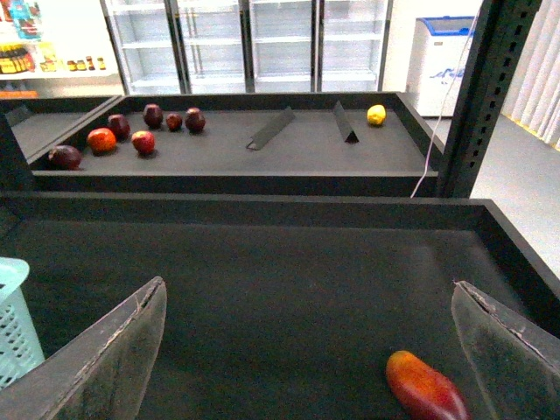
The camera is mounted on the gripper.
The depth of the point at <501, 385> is 8.1 centimeters.
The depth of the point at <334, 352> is 53.3 centimeters.
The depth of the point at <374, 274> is 67.5 centimeters.
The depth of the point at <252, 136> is 124.0 centimeters.
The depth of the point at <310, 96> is 149.2 centimeters.
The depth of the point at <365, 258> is 71.4 centimeters.
